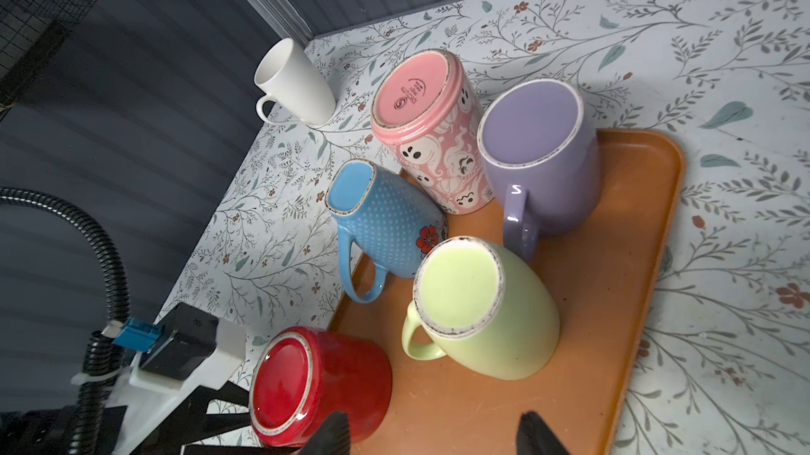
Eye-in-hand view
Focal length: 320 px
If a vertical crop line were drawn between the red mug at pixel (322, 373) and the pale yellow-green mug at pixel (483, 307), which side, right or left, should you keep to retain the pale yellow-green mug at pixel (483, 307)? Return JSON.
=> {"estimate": "right"}
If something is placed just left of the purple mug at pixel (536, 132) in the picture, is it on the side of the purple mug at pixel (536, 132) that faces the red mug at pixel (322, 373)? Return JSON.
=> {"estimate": "yes"}
